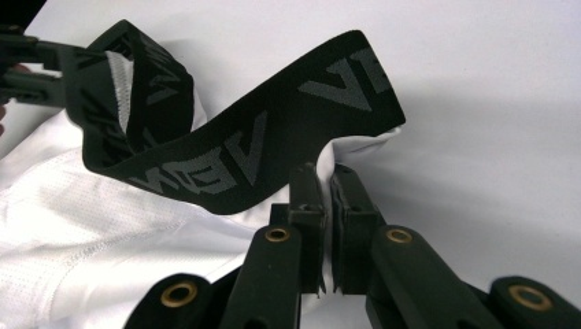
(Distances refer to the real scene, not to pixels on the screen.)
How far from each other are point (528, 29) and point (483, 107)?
43 millimetres

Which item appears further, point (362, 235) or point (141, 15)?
point (141, 15)

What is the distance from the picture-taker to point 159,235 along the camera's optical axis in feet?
0.576

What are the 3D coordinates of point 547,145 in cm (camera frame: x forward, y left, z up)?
(11.1, -9.7, 0.7)

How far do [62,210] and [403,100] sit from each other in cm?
23.2

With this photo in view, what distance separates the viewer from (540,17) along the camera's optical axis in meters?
0.132

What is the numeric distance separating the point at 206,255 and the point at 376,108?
111 mm

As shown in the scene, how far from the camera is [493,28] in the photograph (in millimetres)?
139

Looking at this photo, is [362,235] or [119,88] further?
[119,88]

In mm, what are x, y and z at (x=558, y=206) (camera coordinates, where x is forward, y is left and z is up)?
(103, -93, -15)

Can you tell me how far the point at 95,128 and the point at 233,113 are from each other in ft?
0.407

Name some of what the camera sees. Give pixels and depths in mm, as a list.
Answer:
- waistband (274, 144): 105 mm

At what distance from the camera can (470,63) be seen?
13.7 centimetres

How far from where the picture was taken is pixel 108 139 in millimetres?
174

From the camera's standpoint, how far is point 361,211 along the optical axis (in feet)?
0.240

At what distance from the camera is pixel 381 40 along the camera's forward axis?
0.165 meters

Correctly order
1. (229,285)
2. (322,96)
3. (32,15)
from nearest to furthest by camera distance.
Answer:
(229,285)
(322,96)
(32,15)

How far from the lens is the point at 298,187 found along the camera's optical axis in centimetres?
8.7
